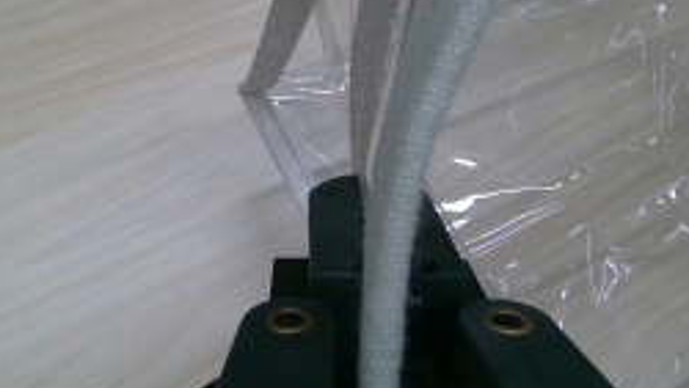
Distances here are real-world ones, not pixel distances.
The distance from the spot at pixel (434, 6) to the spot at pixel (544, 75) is 28.7 centimetres.
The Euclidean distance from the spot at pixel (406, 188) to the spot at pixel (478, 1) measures 2.2 centimetres.
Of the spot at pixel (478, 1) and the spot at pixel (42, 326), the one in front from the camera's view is the spot at pixel (478, 1).
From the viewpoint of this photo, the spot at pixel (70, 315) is 25.5 centimetres away.
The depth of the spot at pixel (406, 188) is 7.1 centimetres.
